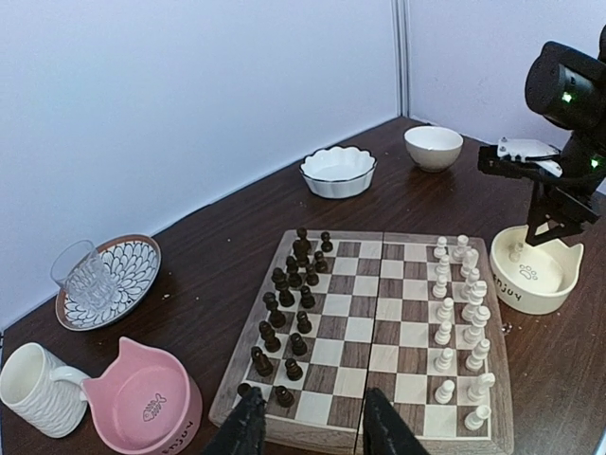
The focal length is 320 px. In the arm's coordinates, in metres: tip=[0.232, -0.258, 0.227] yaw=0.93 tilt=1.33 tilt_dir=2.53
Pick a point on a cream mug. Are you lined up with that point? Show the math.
Cream mug: at (53, 393)
Spot straight below the gripper: below the picture
Offset right in the picture ≈ -0.317 m
Offset up in the picture ≈ 0.044 m
Picture right, in the arm's axes = (cos(yaw), sin(yaw)) = (cos(0.93), sin(0.93)) = (0.598, 0.802)
Picture up, in the arm's axes = (-sin(yaw), cos(yaw)) = (-0.802, 0.598)
Move = offset right × picture right + offset up × picture up = -0.317 × (0.598, 0.802) + 0.044 × (-0.802, 0.598) = (-0.225, -0.228) m
New position = tip + move = (0.232, -0.258) + (-0.225, -0.228) = (0.007, -0.486) m
Distance to move = √((-0.225)² + (-0.228)²) = 0.320 m
Lined up (within 0.02 m)? 0.320 ≥ 0.02, so no
